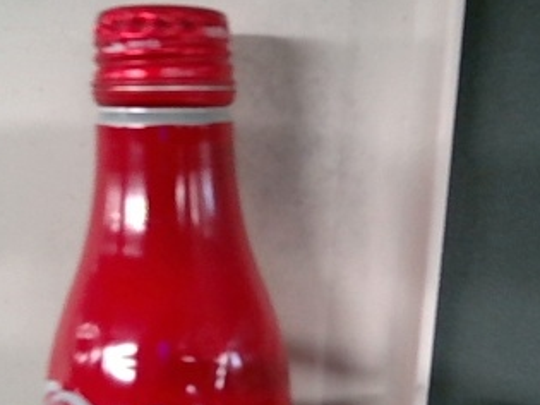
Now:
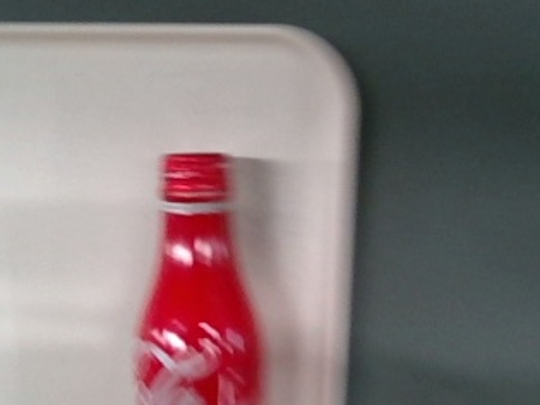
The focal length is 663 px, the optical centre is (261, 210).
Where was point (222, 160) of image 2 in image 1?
[213, 22]
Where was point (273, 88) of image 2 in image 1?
out of view
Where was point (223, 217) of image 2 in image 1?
[212, 136]
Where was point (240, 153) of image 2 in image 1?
[252, 26]
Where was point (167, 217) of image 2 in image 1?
[107, 136]
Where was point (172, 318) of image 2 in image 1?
[113, 331]
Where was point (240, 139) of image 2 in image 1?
[252, 0]
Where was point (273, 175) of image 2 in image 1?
[311, 68]
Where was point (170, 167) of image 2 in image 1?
[115, 33]
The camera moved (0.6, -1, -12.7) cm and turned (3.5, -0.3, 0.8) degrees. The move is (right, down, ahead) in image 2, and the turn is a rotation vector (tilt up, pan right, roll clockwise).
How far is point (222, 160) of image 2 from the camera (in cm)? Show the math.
Match in image 1: (213, 22)
Lens distortion: small
With the camera's turn undone = (213, 22) rotated by (-3.5, 0.3, -0.8) degrees = (215, 66)
Shift in y = 66 - 160 = -94 px
Pixels from centre = 66 - 210 = -144 px
Depth = (focal length * move down - pixels from centre * move ahead) / shift = (663 * (-1) - (-144) * (-12.7)) / (-94) = (-663 - 1828.8) / (-94) = -2491.8 / (-94) = 26.5 cm
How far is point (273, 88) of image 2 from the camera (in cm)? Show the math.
Match in image 1: out of view, so can't triangulate
Depth: about 28.5 cm
